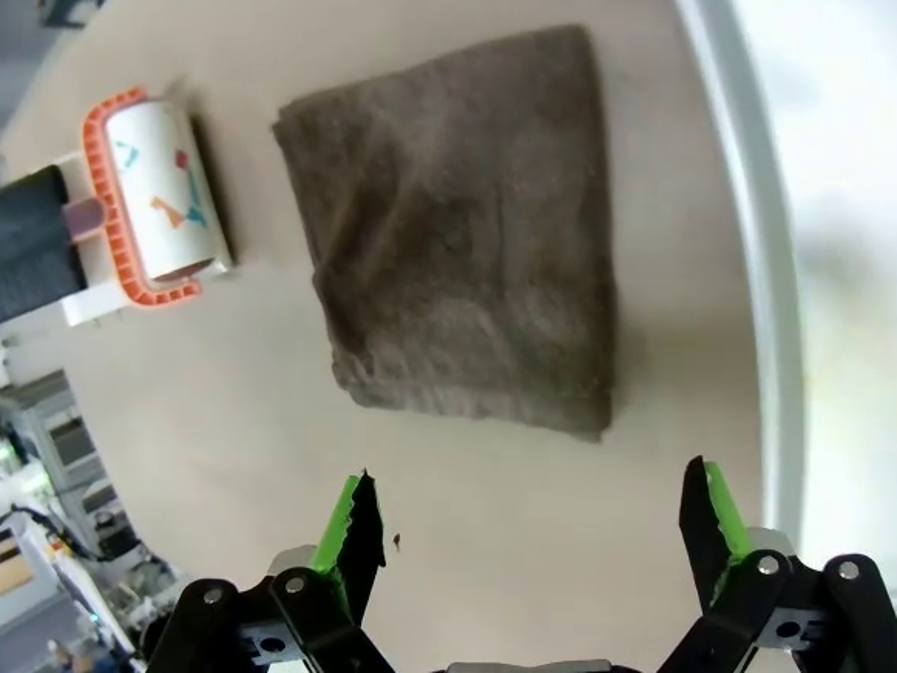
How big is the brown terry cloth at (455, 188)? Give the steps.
True size ≈ 15.5 cm
Opposite edges: (425, 63), (513, 420)
Size in the image = √((513 - 425)² + (420 - 63)²) = 368 px
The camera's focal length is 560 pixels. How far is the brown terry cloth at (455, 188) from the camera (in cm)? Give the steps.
Distance from the camera = focal length · true size / size in the image = 560 · 15.5 / 368 = 23.6 cm
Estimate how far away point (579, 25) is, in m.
0.183
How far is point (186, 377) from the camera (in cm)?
42.8
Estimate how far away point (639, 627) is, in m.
0.253
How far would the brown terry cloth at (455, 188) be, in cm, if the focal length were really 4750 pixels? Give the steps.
Distance from the camera = focal length · true size / size in the image = 4750 · 15.5 / 368 = 200.1 cm
